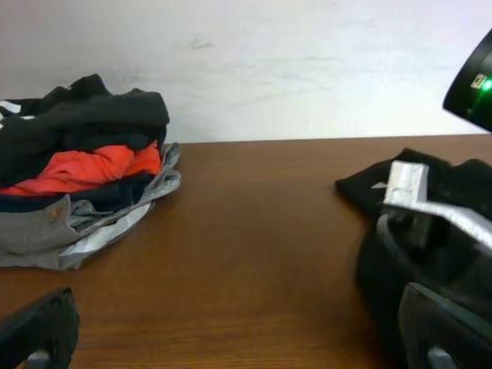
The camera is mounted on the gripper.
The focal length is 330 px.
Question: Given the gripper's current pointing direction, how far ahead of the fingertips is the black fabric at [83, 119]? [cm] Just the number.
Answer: 29

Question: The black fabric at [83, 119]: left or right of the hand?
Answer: left

